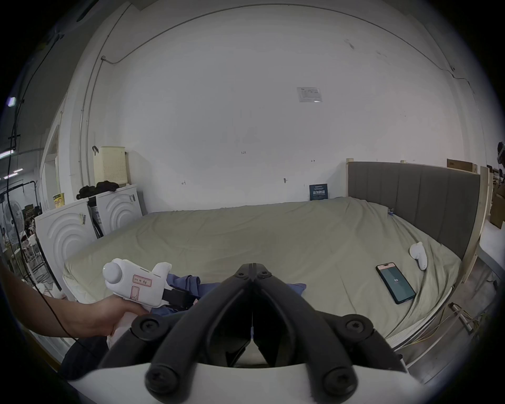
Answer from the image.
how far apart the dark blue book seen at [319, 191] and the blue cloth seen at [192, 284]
~1272 mm

